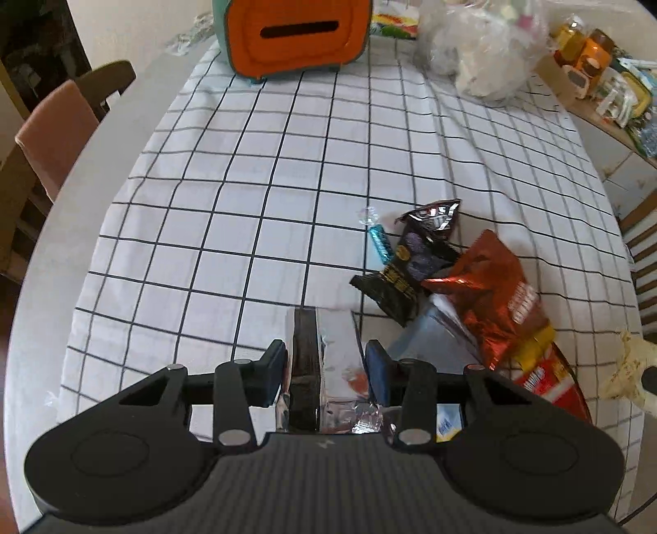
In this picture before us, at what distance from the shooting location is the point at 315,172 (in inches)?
11.60

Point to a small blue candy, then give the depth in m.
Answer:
[379, 242], 0.252 m

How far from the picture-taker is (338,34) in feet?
1.014

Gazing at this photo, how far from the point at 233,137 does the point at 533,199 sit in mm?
365

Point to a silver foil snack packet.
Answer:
(324, 362)

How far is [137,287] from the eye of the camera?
9.25 inches

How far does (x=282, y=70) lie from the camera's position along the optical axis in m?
0.334

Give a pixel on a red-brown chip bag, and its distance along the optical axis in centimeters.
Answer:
[500, 304], 18.4 centimeters

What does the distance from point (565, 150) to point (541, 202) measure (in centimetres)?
18.7

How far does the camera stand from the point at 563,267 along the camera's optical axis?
0.277 metres

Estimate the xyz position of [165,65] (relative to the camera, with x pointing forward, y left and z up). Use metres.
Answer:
(0.376, 0.267, 0.348)

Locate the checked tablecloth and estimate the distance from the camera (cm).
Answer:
(255, 173), 28.9 cm

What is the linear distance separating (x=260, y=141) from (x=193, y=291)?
17.6 cm

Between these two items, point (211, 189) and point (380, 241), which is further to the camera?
point (211, 189)

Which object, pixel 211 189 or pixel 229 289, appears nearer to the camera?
pixel 229 289

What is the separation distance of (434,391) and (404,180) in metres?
0.260

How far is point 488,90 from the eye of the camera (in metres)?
0.355

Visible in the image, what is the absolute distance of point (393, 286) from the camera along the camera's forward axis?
22.5cm

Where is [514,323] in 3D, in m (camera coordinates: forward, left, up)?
(0.179, -0.129, -0.034)

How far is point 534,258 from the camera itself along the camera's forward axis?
274 millimetres
